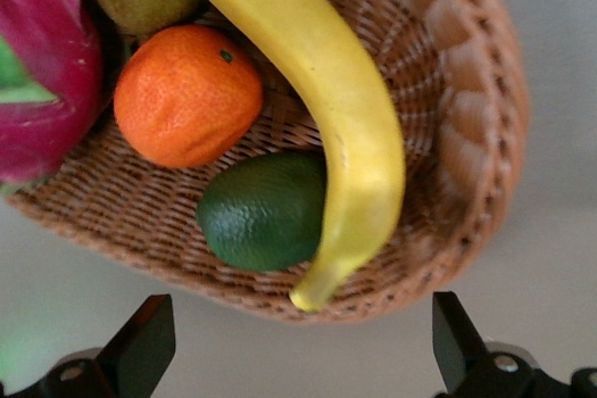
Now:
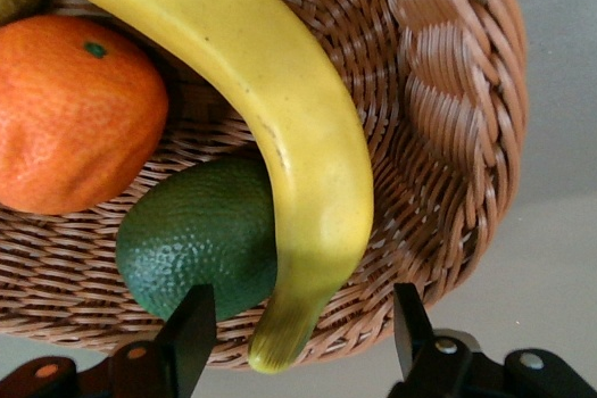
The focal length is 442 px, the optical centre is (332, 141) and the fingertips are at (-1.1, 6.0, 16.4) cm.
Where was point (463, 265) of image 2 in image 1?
[457, 267]
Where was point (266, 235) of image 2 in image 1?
[316, 215]
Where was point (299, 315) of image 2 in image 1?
[330, 279]
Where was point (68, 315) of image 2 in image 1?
[143, 246]
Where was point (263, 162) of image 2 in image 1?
[324, 161]
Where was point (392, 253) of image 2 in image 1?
[403, 249]
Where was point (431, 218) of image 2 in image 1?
[440, 228]
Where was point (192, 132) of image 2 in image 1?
[269, 128]
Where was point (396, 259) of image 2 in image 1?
[405, 254]
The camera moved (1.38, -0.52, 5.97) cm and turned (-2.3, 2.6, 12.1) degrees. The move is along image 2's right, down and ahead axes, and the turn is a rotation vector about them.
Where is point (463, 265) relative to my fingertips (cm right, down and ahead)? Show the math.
Match in image 1: (457, 267)
Lens distortion: small
Corrected for the turn = (457, 267) rotated by (2.3, -2.6, -12.1) degrees = (456, 221)
Parallax in y = 221 - 265 = -44 px
Pixels from centre = 221 - 141 = 80 px
Depth = (focal length · move down - pixels from centre · move ahead) / parallax = (442 · (-0.52) - 80 · 5.97) / (-44) = (-229.84 - 477.6) / (-44) = -707.44 / (-44) = 16.1 cm
Right of the camera = (x - centre x) · depth / focal length = (463 - 332) · 16.1 / 442 = 4.8 cm
Down from the camera = (y - centre y) · depth / focal length = (265 - 141) · 16.1 / 442 = 4.5 cm
Offset = (right, down, depth) - fingertips = (4.8, 4.5, 16.1) - (-1.1, 6.0, 16.4) = (5.9, -1.5, -0.3) cm
Would the fingertips close on that exact spot? no
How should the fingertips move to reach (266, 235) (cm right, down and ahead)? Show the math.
Match in image 1: (316, 215)
Lens distortion: small
Corrected for the turn = (316, 215) rotated by (2.3, -2.6, -12.1) degrees = (310, 201)
Parallax in x = 310 - 266 = 44 px
Pixels from centre = 310 - 332 = -22 px
Depth = (focal length · move right - pixels from centre · move ahead) / parallax = (442 · 1.38 - (-22) · 5.97) / 44 = (609.96 - (-131.34)) / 44 = 741.3 / 44 = 16.8 cm
Right of the camera = (x - centre x) · depth / focal length = (266 - 332) · 16.8 / 442 = -2.5 cm
Down from the camera = (y - centre y) · depth / focal length = (235 - 141) · 16.8 / 442 = 3.6 cm
Offset = (right, down, depth) - fingertips = (-2.5, 3.6, 16.8) - (-1.1, 6.0, 16.4) = (-1.4, -2.4, 0.4) cm
Would the fingertips close on that exact spot? no
